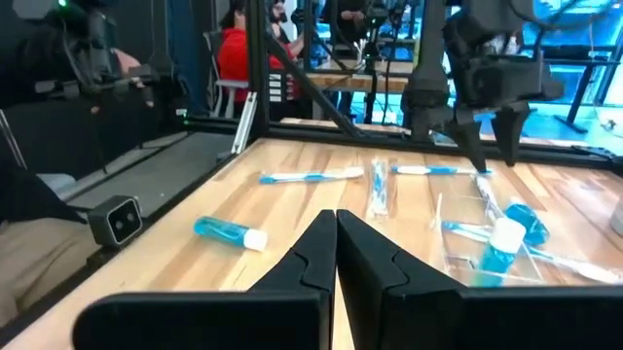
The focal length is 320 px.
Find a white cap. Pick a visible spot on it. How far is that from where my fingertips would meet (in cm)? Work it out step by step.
Where the fingertips would meet: pixel (340, 226), depth: about 10.9 cm
White cap: pixel (509, 229), depth: about 23.9 cm
Ahead = object depth - fingertip depth = 23.9 - 10.9 = 13.0 cm
Right of the fingertips: about 14.1 cm
Down from the fingertips: about 2.6 cm
Straight-line distance = sqrt(ahead^2 + right^2 + down^2) = sqrt(13.0^2 + 14.1^2 + 2.6^2) = 19.4 cm
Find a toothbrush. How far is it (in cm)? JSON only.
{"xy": [353, 171], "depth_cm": 57.9}
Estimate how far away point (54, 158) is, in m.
2.11
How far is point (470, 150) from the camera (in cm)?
41.6
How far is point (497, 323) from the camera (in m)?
0.04
